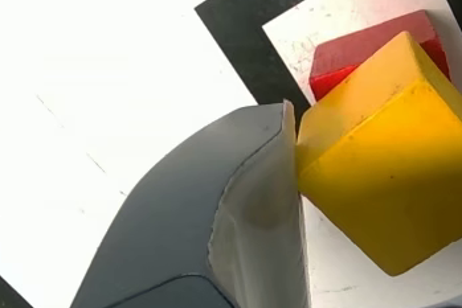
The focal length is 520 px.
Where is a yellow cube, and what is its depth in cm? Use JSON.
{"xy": [409, 157], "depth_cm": 11.4}
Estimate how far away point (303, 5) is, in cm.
18.4
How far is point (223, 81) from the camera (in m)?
0.200
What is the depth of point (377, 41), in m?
0.165
